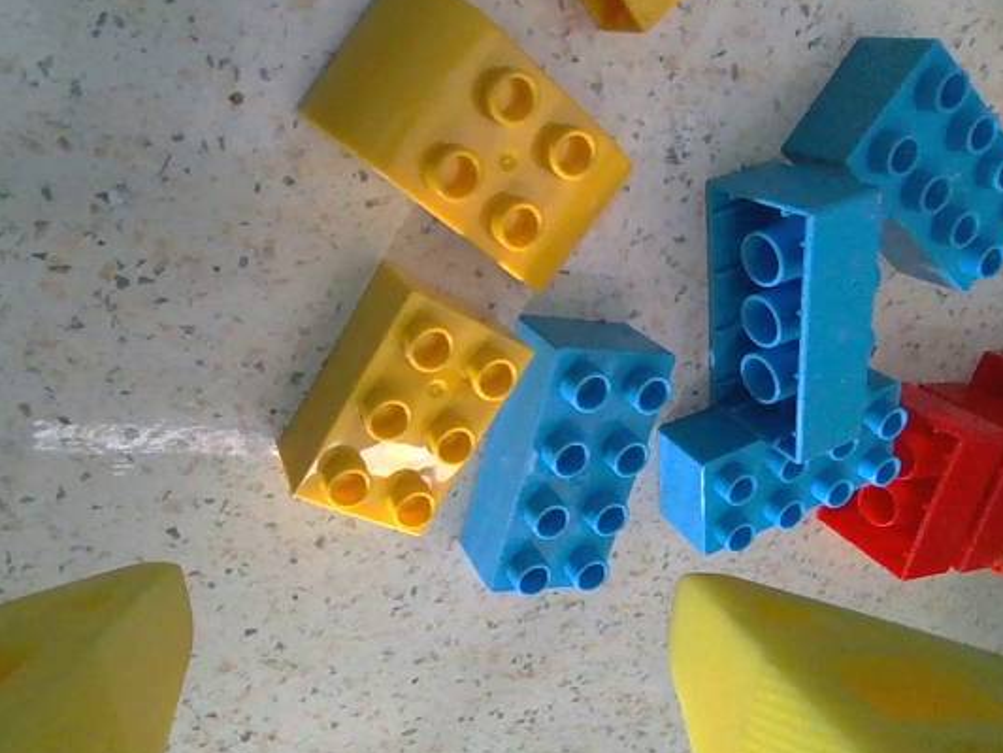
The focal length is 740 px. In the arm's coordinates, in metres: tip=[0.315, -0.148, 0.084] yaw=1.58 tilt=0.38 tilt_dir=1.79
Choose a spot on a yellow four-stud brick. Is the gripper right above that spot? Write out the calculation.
Yellow four-stud brick: pixel (391, 421)
Going straight down, the gripper lands at: (320, 406)
Offset right in the image ≈ 0.013 m
Offset up in the image ≈ -0.002 m
Image right, in the arm's axes = (cos(yaw), sin(yaw)) = (cos(1.58), sin(1.58)) = (-0.009, 1.000)
Image up, in the arm's axes = (-sin(yaw), cos(yaw)) = (-1.000, -0.009)
Move = offset right × image right + offset up × image up = 0.013 × (-0.009, 1.000) + (-0.002) × (-1.000, -0.009) = (0.002, 0.013) m
Target = tip + move = (0.315, -0.148) + (0.002, 0.013) = (0.317, -0.135) m
Length of the move = √(0.002² + 0.013²) = 0.013 m
Lined up (within 0.02 m)? 0.013 < 0.02, so yes
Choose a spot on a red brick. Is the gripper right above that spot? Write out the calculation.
Red brick: pixel (947, 482)
Going straight down, the gripper lands at: (320, 406)
Offset right in the image ≈ 0.166 m
Offset up in the image ≈ -0.046 m
Image right, in the arm's axes = (cos(yaw), sin(yaw)) = (cos(1.58), sin(1.58)) = (-0.009, 1.000)
Image up, in the arm's axes = (-sin(yaw), cos(yaw)) = (-1.000, -0.009)
Move = offset right × image right + offset up × image up = 0.166 × (-0.009, 1.000) + (-0.046) × (-1.000, -0.009) = (0.045, 0.166) m
Target = tip + move = (0.315, -0.148) + (0.045, 0.166) = (0.360, 0.018) m
Length of the move = √(0.045² + 0.166²) = 0.172 m
Lined up (within 0.02 m)? 0.172 ≥ 0.02, so no
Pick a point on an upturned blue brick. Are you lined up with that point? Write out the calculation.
Upturned blue brick: pixel (787, 312)
Going straight down, the gripper lands at: (320, 406)
Offset right in the image ≈ 0.106 m
Offset up in the image ≈ 0.009 m
Image right, in the arm's axes = (cos(yaw), sin(yaw)) = (cos(1.58), sin(1.58)) = (-0.009, 1.000)
Image up, in the arm's axes = (-sin(yaw), cos(yaw)) = (-1.000, -0.009)
Move = offset right × image right + offset up × image up = 0.106 × (-0.009, 1.000) + 0.009 × (-1.000, -0.009) = (-0.010, 0.106) m
Target = tip + move = (0.315, -0.148) + (-0.010, 0.106) = (0.305, -0.042) m
Length of the move = √((-0.010)² + 0.106²) = 0.106 m
Lined up (within 0.02 m)? 0.106 ≥ 0.02, so no
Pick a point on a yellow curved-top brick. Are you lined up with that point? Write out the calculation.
Yellow curved-top brick: pixel (466, 123)
Going straight down, the gripper lands at: (320, 406)
Offset right in the image ≈ 0.027 m
Offset up in the image ≈ 0.053 m
Image right, in the arm's axes = (cos(yaw), sin(yaw)) = (cos(1.58), sin(1.58)) = (-0.009, 1.000)
Image up, in the arm's axes = (-sin(yaw), cos(yaw)) = (-1.000, -0.009)
Move = offset right × image right + offset up × image up = 0.027 × (-0.009, 1.000) + 0.053 × (-1.000, -0.009) = (-0.053, 0.027) m
Target = tip + move = (0.315, -0.148) + (-0.053, 0.027) = (0.262, -0.121) m
Length of the move = √((-0.053)² + 0.027²) = 0.059 m
Lined up (within 0.02 m)? 0.059 ≥ 0.02, so no
